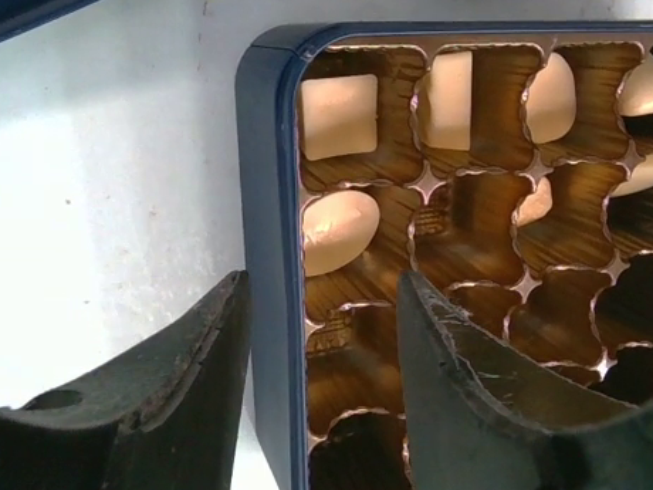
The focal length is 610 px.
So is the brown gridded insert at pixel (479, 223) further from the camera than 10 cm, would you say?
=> Yes
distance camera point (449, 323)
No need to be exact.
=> Roughly 11 cm
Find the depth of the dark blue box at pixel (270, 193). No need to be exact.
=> Roughly 19 cm
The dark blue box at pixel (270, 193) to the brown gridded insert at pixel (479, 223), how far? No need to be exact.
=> Roughly 10 cm
